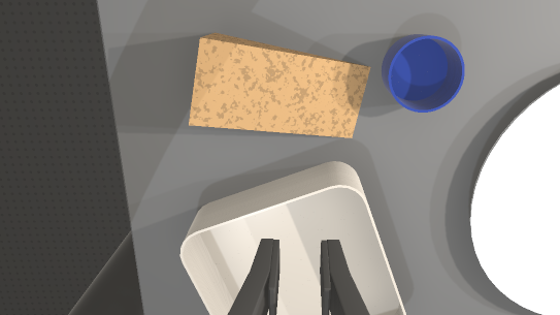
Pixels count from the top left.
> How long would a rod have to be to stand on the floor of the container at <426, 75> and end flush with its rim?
3.2cm
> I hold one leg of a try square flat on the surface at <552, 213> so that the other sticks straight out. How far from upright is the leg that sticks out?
0°
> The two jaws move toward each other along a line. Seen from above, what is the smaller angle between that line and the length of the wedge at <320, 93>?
11°
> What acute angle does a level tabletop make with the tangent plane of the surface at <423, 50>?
0°
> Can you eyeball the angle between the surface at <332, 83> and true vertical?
67°
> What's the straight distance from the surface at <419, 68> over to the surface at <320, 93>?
8.8cm
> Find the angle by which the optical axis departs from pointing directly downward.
20°
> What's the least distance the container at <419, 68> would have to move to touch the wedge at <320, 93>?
0.9cm
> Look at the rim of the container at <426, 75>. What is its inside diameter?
5.5cm
